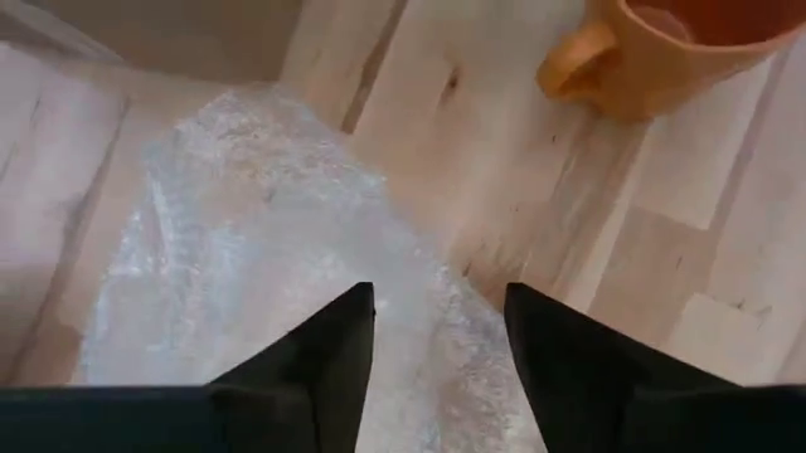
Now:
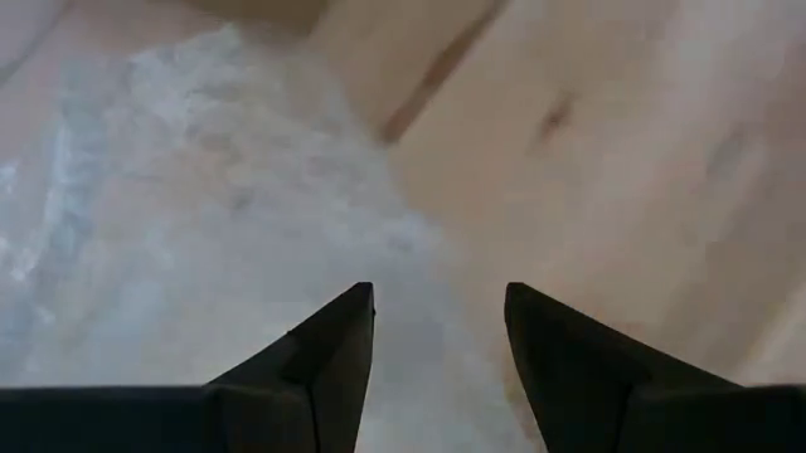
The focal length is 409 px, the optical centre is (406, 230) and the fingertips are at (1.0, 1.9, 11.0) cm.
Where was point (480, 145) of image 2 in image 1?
[407, 117]
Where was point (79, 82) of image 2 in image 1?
[152, 152]
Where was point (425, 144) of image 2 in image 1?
[370, 128]
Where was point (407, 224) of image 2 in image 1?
[371, 183]
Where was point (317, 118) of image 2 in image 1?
[299, 132]
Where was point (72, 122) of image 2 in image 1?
[157, 177]
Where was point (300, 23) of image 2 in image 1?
[271, 74]
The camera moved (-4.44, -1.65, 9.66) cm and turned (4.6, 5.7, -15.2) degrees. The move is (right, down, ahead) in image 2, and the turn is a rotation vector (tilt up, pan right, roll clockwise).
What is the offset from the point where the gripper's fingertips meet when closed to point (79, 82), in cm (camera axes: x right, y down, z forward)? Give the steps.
In image 1: (152, 152)
Lens distortion: small
With the camera's turn undone = (152, 152) rotated by (-4.6, -5.7, 15.2) degrees = (125, 109)
Shift in x = 125 − 79 = 46 px
Pixels from centre = 125 − 406 = -281 px
Depth = (focal length × move right − pixels from centre × move ahead) ÷ shift = (409 × (-4.44) − (-281) × 9.66) ÷ 46 = (-1815.96 − (-2714.46)) ÷ 46 = 898.5 ÷ 46 = 19.5 cm
Right of the camera ≈ -15.8 cm
Down from the camera ≈ -7.2 cm
From the fingertips = (right, down, depth) − fingertips = (-15.8, -7.2, 19.5) − (1.0, 1.9, 11.0) = (-16.8, -9.1, 8.5) cm
Would the fingertips close on that exact spot? no
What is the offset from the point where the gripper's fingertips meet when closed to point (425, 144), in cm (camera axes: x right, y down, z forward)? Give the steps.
In image 1: (370, 128)
Lens distortion: small
With the camera's turn undone = (370, 128) rotated by (-4.6, -5.7, 15.2) degrees = (354, 150)
Shift in x = 354 − 425 = -71 px
Pixels from centre = 354 − 406 = -52 px
Depth = (focal length × move right − pixels from centre × move ahead) ÷ shift = (409 × (-4.44) − (-52) × 9.66) ÷ (-71) = (-1815.96 − (-502.32)) ÷ (-71) = -1313.64 ÷ (-71) = 18.5 cm
Right of the camera = (x − centre x) × depth ÷ focal length = (425 − 406) × 18.5 ÷ 409 = 0.9 cm
Down from the camera = (y − centre y) × depth ÷ focal length = (144 − 230) × 18.5 ÷ 409 = -3.9 cm
From the fingertips = (right, down, depth) − fingertips = (0.9, -3.9, 18.5) − (1.0, 1.9, 11.0) = (-0.1, -5.8, 7.5) cm
Would the fingertips close on that exact spot? no
